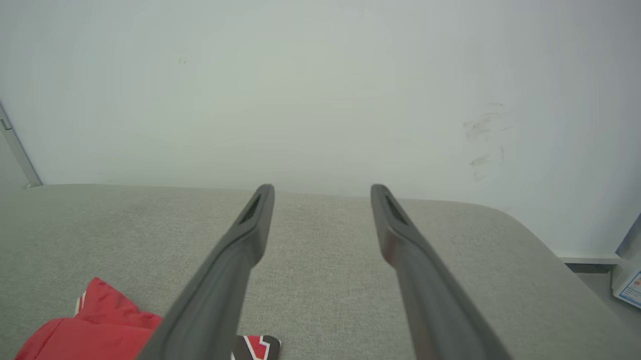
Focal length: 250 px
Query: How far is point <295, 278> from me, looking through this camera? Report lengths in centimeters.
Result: 29.2 cm
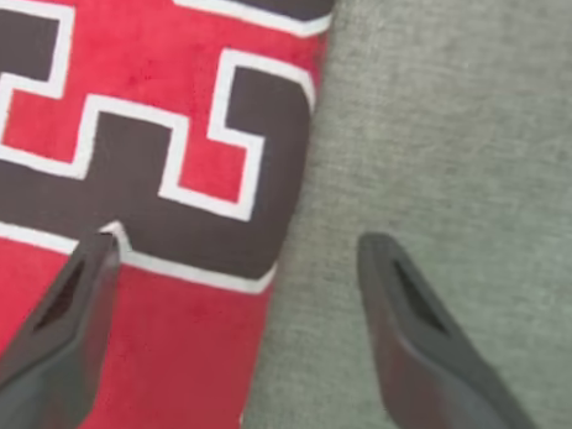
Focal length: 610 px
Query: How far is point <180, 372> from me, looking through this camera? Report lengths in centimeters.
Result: 13.3 cm
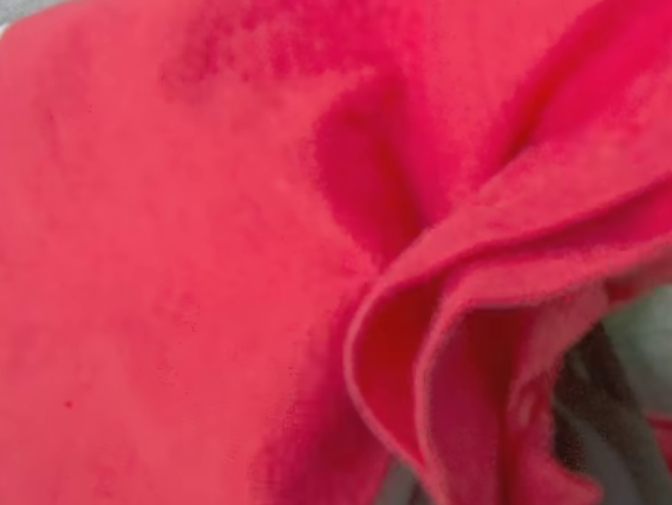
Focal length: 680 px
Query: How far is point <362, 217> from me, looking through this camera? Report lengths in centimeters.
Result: 9.6 cm
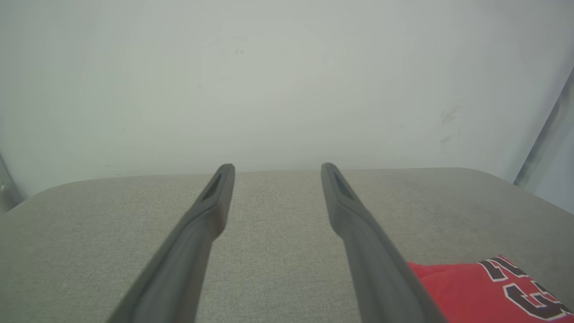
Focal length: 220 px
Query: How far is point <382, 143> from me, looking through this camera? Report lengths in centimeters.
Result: 75.8 cm
